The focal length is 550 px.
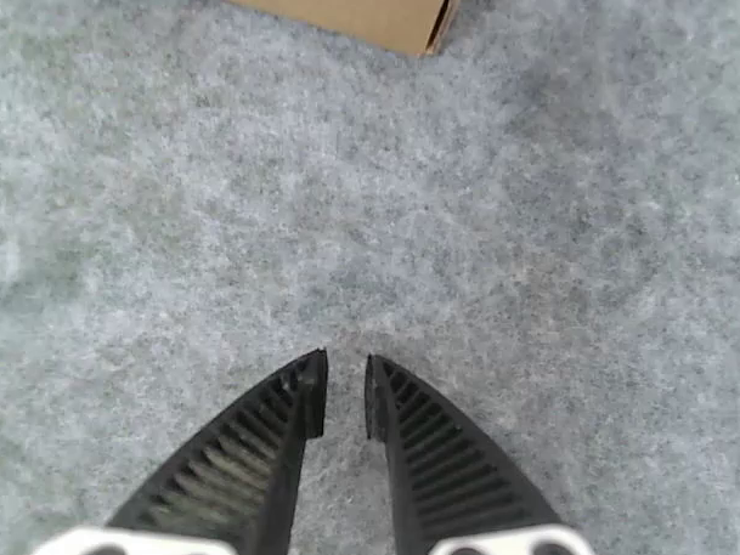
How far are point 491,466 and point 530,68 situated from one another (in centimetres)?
10.7

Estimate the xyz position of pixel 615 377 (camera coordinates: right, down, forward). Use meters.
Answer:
(0.065, 0.026, 0.142)

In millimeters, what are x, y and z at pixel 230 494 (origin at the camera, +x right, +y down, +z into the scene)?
(-22, 34, 87)

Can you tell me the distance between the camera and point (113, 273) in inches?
5.39

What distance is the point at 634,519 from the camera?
140 millimetres

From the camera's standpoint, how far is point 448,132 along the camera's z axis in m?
0.146

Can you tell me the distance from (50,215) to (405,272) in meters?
0.088

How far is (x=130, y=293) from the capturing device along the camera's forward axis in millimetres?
137

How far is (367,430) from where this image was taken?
134 millimetres

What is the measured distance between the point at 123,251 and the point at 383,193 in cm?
6.6

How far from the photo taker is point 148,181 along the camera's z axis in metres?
0.140

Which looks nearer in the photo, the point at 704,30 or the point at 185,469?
the point at 185,469

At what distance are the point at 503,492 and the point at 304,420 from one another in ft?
0.140

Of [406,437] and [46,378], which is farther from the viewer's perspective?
[46,378]

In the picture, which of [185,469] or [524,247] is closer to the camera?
[185,469]

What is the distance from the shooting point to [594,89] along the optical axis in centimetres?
14.9

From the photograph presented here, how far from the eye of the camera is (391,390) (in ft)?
0.381

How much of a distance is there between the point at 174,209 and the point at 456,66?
8.3cm

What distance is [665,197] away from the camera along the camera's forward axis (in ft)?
0.484

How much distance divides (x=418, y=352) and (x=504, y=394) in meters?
0.025

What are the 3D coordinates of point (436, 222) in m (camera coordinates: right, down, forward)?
(0.018, -0.014, 0.143)
